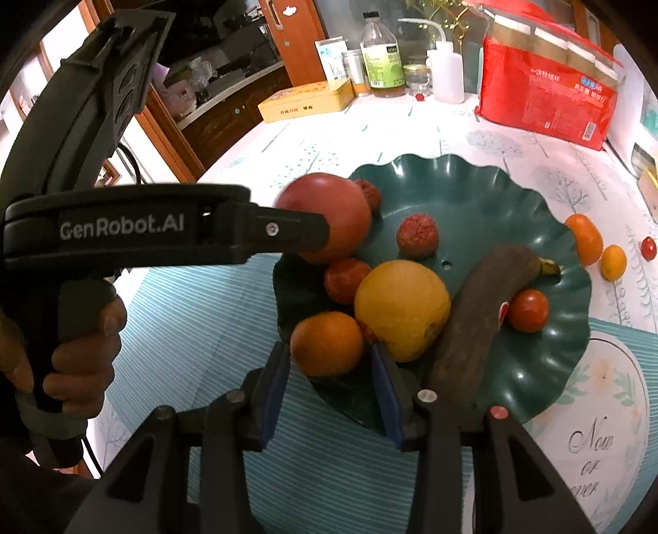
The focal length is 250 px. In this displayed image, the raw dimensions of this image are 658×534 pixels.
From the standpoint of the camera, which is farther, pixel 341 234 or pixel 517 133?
pixel 517 133

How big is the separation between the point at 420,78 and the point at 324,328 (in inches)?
19.97

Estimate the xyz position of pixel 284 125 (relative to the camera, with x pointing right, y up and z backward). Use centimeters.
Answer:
(-8.9, 30.9, -41.7)

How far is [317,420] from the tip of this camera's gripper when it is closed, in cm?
5.4

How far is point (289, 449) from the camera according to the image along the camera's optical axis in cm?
13.6

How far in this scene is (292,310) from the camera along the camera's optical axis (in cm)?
16.4

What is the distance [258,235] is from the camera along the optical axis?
0.283ft

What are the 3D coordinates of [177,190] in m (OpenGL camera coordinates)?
(-0.038, 0.023, -0.050)

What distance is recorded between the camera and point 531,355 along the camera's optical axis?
0.379 ft

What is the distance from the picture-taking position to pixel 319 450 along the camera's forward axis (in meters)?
0.132

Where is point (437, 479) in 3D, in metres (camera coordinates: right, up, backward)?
(0.026, -0.048, -0.043)

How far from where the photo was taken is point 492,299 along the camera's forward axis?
0.387 ft

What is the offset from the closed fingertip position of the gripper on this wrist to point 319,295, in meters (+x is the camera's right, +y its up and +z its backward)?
(-0.009, 0.028, -0.044)

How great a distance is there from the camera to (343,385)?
13.1 centimetres

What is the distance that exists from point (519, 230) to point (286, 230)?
19.3 centimetres

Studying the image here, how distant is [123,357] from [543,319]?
0.397 meters

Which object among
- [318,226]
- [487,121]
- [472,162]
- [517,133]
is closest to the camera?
[318,226]

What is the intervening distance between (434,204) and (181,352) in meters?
0.268

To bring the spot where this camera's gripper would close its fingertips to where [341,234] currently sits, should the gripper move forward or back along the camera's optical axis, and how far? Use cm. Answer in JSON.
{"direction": "forward", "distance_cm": 1.9}

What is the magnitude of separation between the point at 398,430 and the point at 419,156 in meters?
0.233

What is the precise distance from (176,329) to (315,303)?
0.151 m

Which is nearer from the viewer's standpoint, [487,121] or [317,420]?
[317,420]

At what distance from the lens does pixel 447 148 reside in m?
0.258

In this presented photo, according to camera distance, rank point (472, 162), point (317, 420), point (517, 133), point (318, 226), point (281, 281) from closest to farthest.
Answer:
1. point (318, 226)
2. point (317, 420)
3. point (281, 281)
4. point (472, 162)
5. point (517, 133)

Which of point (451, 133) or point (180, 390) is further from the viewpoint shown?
point (451, 133)

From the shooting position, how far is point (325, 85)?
39.0 cm

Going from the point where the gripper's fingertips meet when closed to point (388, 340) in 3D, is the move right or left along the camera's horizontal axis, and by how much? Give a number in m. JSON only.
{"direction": "right", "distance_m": 0.027}
